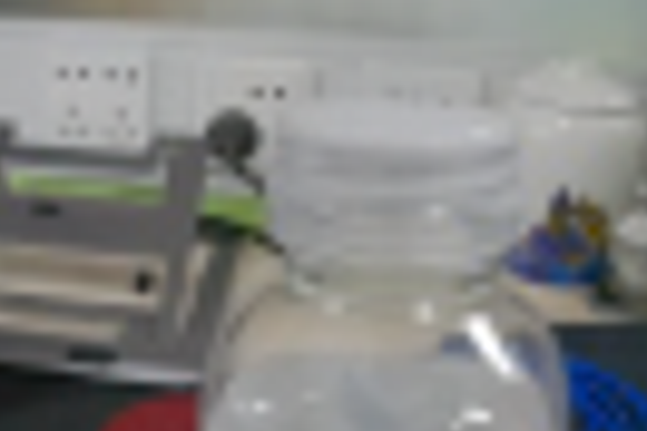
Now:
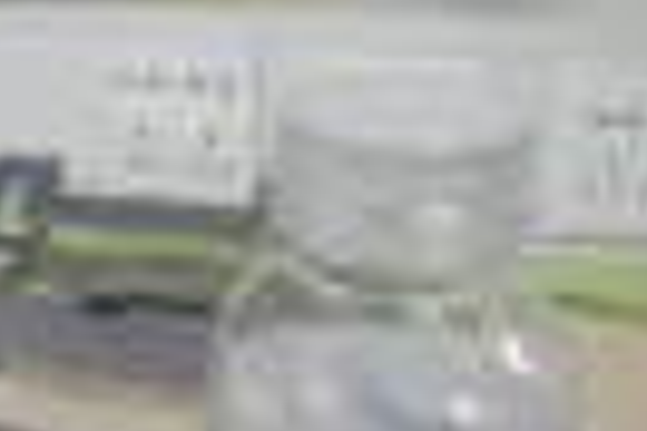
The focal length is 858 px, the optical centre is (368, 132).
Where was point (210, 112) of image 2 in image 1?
[122, 94]
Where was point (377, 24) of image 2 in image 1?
[239, 33]
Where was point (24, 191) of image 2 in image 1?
out of view
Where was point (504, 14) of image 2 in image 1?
[331, 28]
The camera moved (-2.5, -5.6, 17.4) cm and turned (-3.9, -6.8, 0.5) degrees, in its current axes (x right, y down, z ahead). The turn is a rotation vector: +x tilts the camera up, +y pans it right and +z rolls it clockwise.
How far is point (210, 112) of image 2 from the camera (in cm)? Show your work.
In image 1: (122, 94)
Lens distortion: too large to triangulate
Depth by eye ≈ 43.0 cm
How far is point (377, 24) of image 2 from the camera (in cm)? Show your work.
In image 1: (239, 33)
Lens distortion: small
With the camera's turn undone = (239, 33) rotated by (3.9, 6.8, -0.5) degrees = (340, -25)
Shift in y = -25 - 24 = -49 px
Pixels from centre = -25 - 132 = -157 px
Depth = (focal length * move down - pixels from centre * move ahead) / shift = (858 * (-5.6) - (-157) * 17.4) / (-49) = (-4804.8 - (-2731.8)) / (-49) = -2073 / (-49) = 42.3 cm
